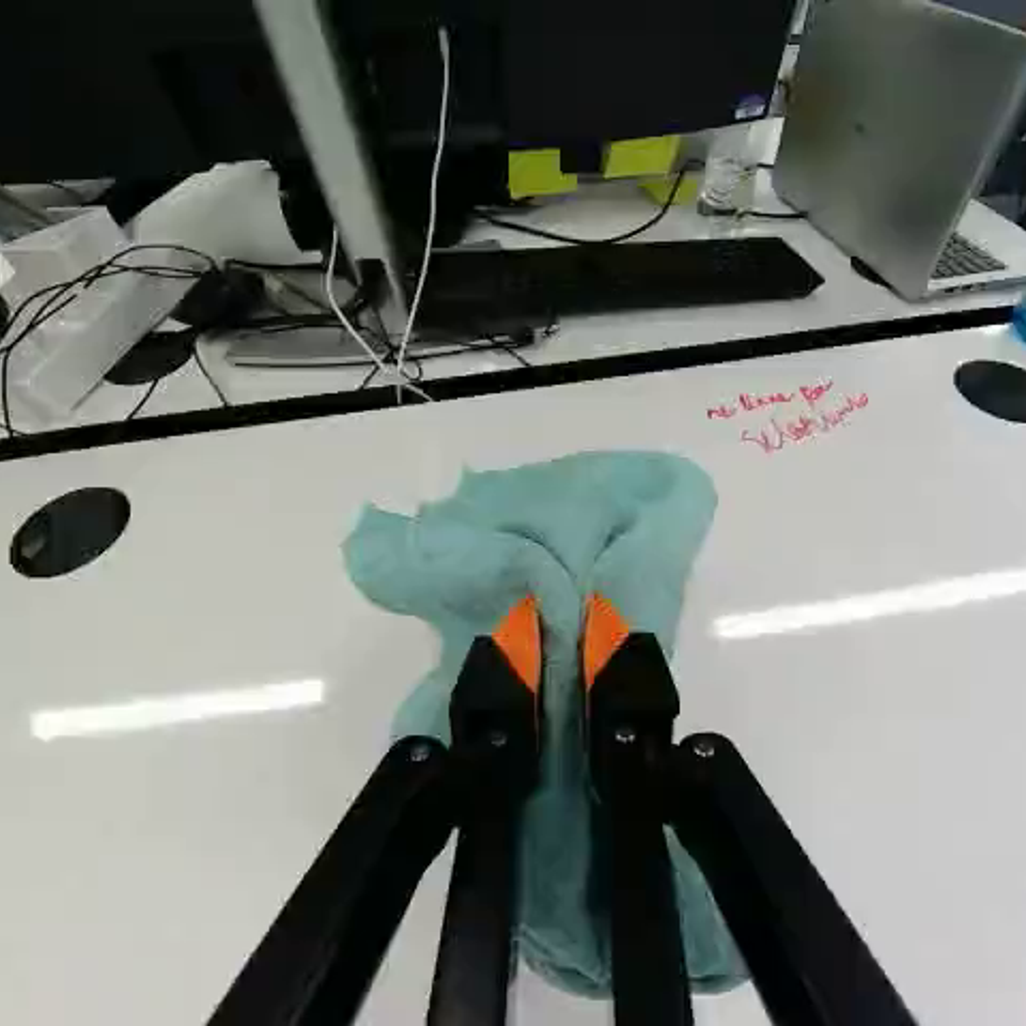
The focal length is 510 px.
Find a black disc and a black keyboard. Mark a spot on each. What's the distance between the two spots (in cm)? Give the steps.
Black disc: at (1009, 394), depth ≈ 47.0 cm
Black keyboard: at (479, 289), depth ≈ 52.7 cm
Gap in the image plane ≈ 52.0 cm
Depth gap = 52.7 - 47.0 = 5.7 cm
Distance = √(gap in the image plane² + depth gap²) = √(52.0² + 5.7²) = 52.3 cm
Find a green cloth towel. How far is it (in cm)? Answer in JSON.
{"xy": [426, 565], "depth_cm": 18.9}
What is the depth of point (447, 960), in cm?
8.2
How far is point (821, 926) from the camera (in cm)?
8.5
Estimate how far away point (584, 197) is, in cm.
71.5
